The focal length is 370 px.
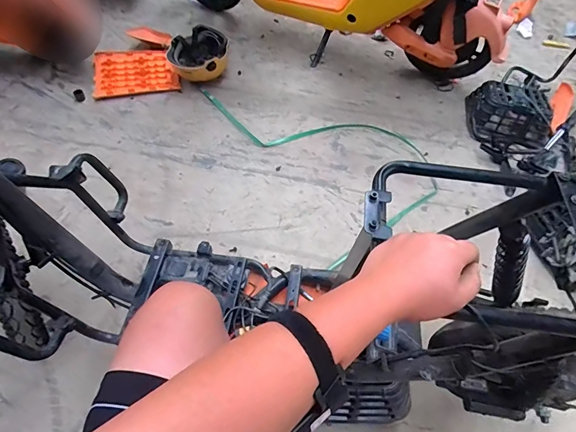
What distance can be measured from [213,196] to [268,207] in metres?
0.188

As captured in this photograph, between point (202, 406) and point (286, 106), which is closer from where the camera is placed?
point (202, 406)

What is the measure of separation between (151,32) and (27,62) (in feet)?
1.896

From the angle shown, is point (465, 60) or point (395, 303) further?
point (465, 60)

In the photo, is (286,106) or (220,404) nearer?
(220,404)

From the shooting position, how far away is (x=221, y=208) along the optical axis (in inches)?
47.35

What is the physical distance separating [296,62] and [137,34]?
757mm

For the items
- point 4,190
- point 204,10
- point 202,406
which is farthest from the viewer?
point 204,10

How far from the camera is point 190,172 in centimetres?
127.3

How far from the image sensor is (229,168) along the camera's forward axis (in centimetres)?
131.2

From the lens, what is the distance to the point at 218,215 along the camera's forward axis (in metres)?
1.188

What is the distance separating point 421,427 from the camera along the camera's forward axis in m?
0.890

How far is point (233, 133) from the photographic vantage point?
141.4cm

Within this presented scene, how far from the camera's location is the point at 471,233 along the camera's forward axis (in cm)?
59.6

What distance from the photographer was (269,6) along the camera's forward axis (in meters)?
1.640

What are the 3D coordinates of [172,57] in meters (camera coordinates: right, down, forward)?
(-0.470, -0.644, 1.509)

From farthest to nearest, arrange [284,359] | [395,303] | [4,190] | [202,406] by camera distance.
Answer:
1. [4,190]
2. [395,303]
3. [284,359]
4. [202,406]

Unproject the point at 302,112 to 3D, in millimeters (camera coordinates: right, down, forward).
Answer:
(59, -415, 1490)

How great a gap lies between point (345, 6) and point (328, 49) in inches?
10.29

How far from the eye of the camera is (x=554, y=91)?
5.417 ft

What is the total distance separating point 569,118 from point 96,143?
185.0cm

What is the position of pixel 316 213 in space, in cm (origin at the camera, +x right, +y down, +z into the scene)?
(9.3, -1.0, 122.6)

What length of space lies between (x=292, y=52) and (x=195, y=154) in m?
0.782
